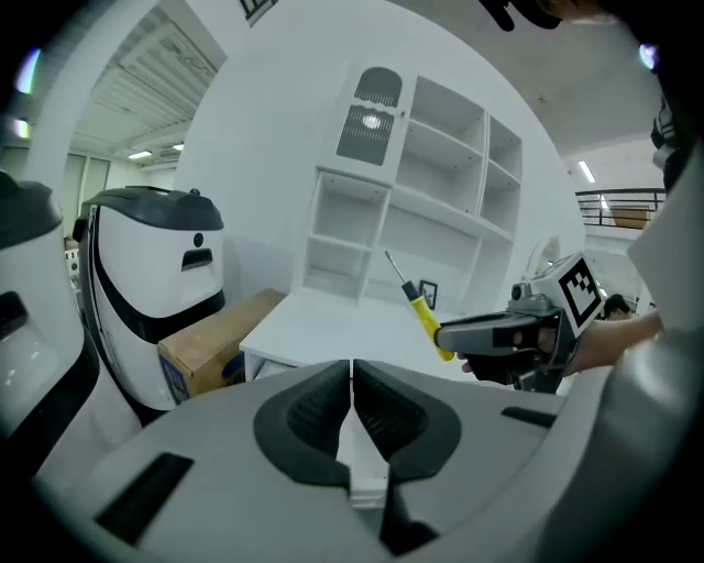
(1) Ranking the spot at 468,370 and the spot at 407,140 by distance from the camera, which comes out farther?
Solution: The spot at 407,140
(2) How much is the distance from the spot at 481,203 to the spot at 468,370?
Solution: Around 0.796 meters
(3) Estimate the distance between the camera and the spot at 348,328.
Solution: Around 0.536 meters
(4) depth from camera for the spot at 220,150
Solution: Around 0.748 meters
